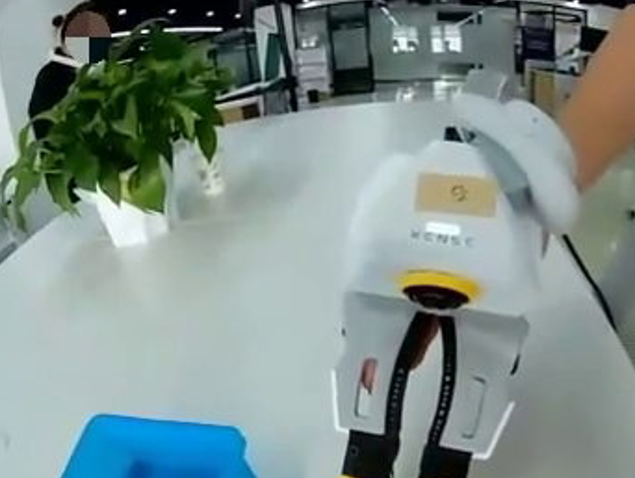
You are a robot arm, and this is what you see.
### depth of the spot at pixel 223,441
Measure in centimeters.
19.2 cm.

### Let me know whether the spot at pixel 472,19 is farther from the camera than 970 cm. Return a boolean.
False

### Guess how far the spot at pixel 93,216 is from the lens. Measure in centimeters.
86.7 cm.

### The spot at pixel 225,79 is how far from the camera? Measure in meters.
0.572 m.

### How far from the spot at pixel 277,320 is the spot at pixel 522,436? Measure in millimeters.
236 mm.

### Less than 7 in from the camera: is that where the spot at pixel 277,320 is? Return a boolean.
False

